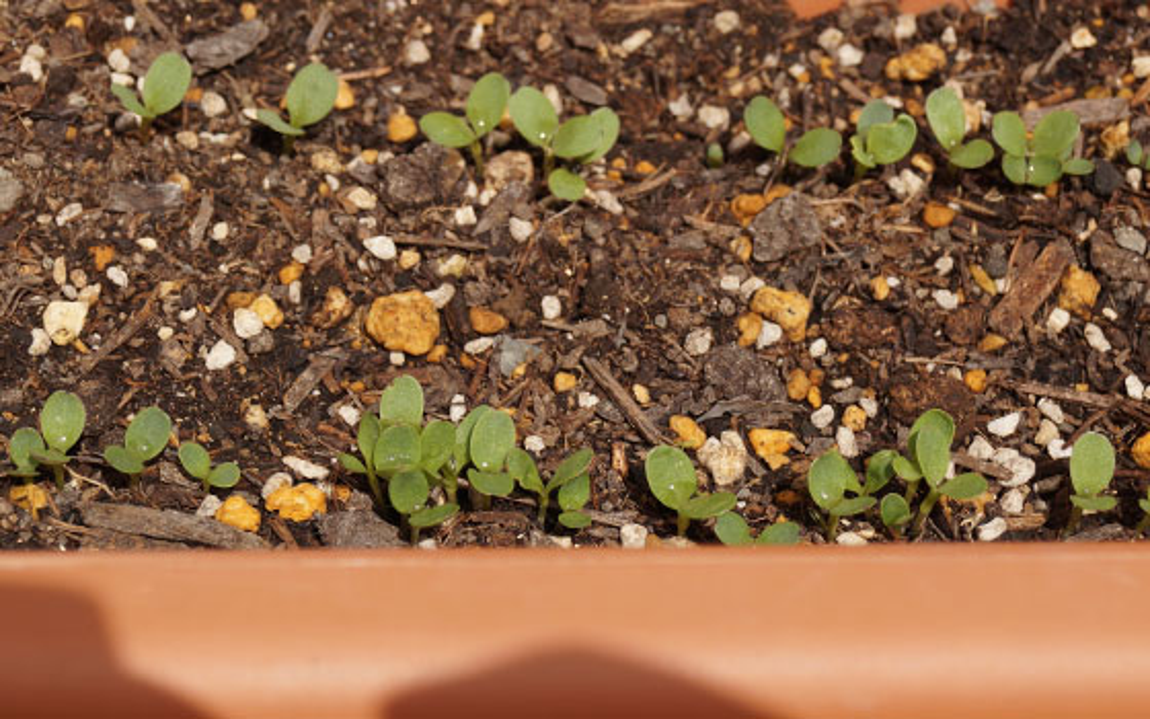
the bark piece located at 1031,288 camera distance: 42.6 cm.
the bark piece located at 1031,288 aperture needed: 0.7 cm.
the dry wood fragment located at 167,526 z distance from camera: 38.3 cm.
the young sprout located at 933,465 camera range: 37.9 cm.
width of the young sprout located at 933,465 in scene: 1.6 cm.
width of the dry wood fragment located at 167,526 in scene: 0.5 cm.
